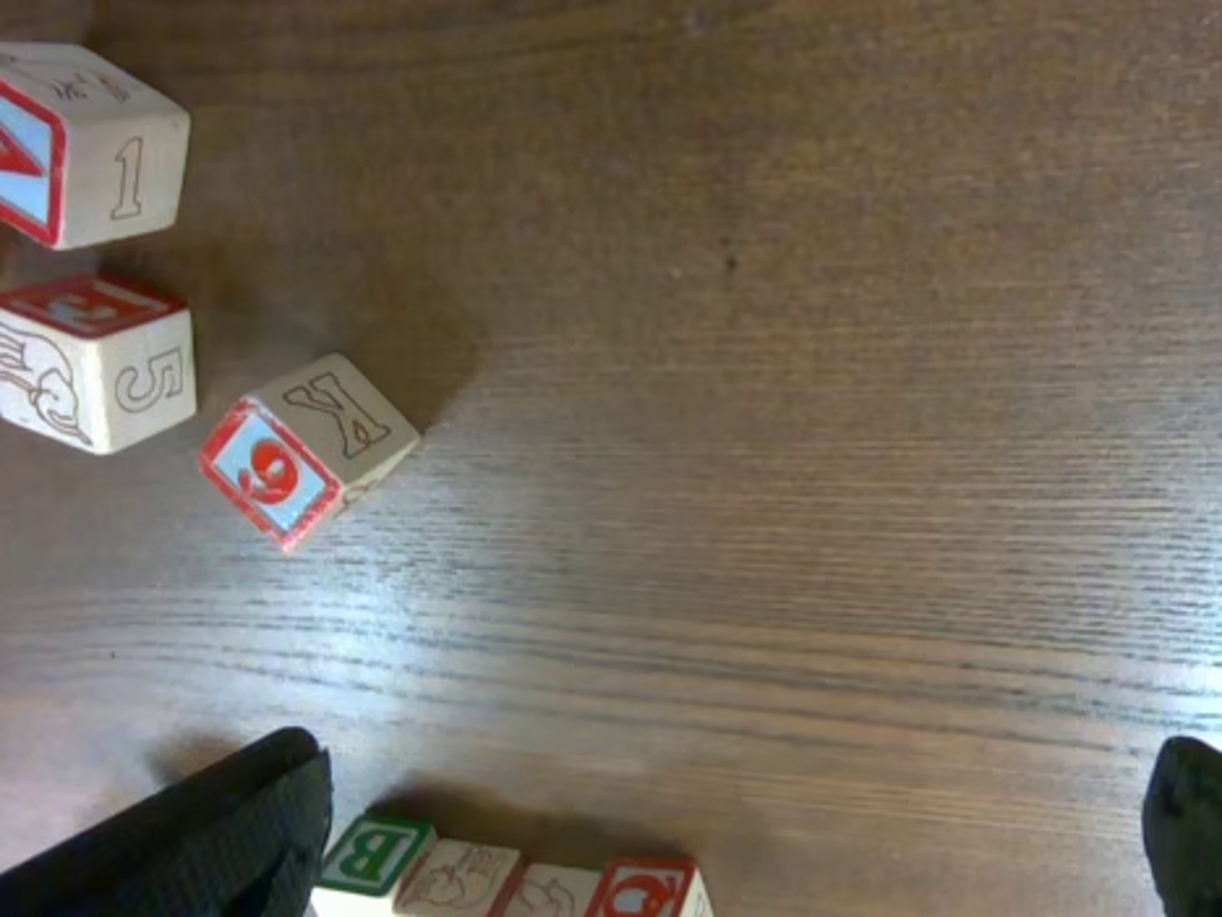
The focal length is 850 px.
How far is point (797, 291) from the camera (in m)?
0.17
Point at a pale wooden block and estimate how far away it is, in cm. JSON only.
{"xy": [90, 338], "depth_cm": 18.8}
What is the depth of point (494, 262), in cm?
18.8
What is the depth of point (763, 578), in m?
0.21
